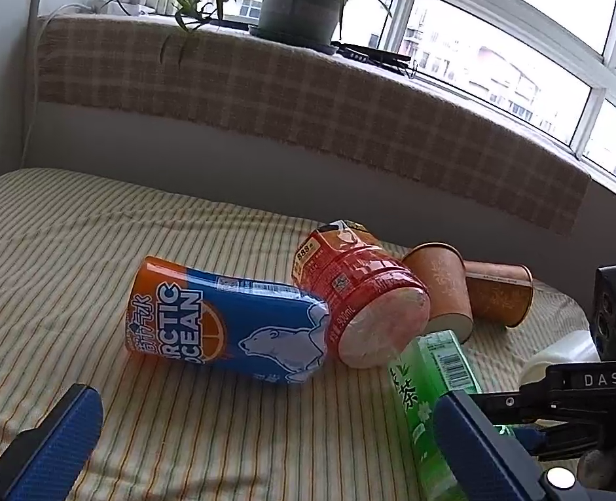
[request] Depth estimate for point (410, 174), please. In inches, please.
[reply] It's roughly 22.9 in from the lens.
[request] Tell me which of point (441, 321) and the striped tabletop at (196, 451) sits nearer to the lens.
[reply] The closer one is the striped tabletop at (196, 451).
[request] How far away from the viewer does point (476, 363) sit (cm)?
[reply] It's about 35.4 cm away.
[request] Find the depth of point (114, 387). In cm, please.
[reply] It's roughly 22.2 cm from the lens.
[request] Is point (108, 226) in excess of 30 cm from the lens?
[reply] Yes
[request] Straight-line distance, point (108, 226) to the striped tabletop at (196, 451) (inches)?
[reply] Somewhere around 9.7 in.
